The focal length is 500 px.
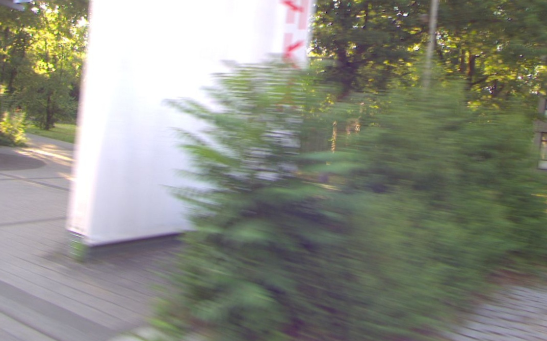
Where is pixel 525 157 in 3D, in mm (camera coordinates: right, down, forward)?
(3730, -189, 7313)

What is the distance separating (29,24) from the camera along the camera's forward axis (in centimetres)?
1602

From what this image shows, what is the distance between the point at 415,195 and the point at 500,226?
1.81 metres

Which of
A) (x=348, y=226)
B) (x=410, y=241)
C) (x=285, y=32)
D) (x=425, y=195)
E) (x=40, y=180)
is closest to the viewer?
(x=348, y=226)

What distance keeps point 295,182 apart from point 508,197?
4379mm

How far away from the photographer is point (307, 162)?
3.54 metres

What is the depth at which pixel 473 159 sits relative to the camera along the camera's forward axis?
22.3 ft

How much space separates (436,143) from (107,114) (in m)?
3.88

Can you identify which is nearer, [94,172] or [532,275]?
[94,172]

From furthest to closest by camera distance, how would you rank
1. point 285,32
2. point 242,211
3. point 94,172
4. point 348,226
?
point 285,32, point 94,172, point 348,226, point 242,211

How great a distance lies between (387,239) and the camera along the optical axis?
13.8ft

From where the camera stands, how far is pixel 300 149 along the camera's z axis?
12.2 feet

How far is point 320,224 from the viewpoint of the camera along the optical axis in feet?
13.6

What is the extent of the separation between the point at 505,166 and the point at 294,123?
478 centimetres

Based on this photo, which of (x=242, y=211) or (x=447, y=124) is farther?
(x=447, y=124)

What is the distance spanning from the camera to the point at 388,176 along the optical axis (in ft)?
18.7

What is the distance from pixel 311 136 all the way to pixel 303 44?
16.1 ft

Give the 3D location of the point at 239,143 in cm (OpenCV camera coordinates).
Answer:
(-26, -21, 398)

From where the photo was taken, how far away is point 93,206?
17.0 feet

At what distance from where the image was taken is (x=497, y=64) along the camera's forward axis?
80.6 ft

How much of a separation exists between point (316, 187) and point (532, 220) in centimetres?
460

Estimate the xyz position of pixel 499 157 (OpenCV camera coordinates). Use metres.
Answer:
(3.24, -0.19, 7.11)

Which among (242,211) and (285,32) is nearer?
(242,211)
